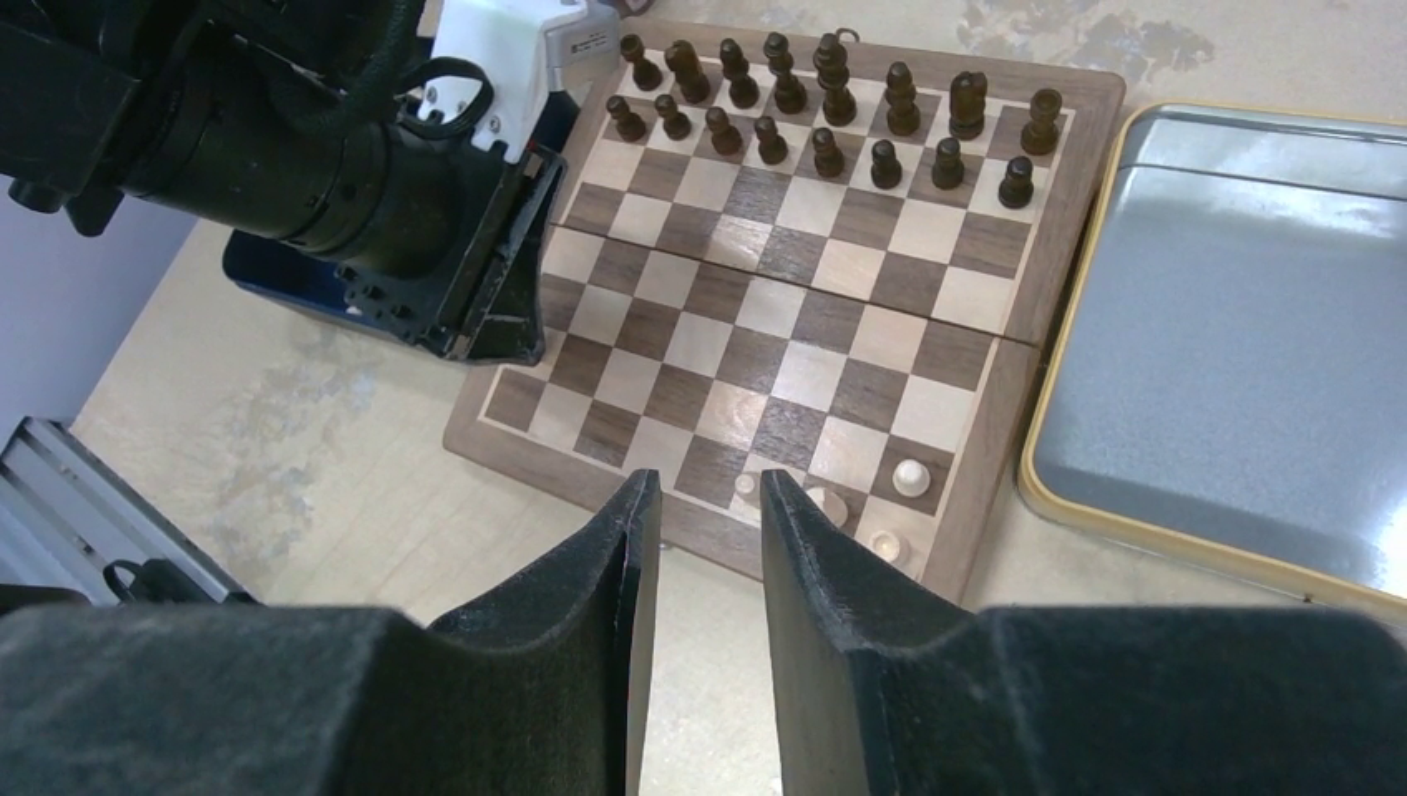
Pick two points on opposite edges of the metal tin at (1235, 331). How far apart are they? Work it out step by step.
True size ≈ 19.1 cm
Edges: (1211, 566), (1258, 111)
Size in the image = sqrt((1258 - 1211)^2 + (566 - 111)^2) = 457 px
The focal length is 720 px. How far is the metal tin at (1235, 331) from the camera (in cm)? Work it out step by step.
Distance from the camera = focal length * true size / size in the image = 720 * 19.1 / 457 = 30.1 cm
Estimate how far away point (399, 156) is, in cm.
25.6
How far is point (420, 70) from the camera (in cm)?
27.5
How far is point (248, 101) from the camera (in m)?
0.209
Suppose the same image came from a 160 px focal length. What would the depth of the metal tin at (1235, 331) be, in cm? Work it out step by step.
Distance from the camera = focal length * true size / size in the image = 160 * 19.1 / 457 = 6.7 cm
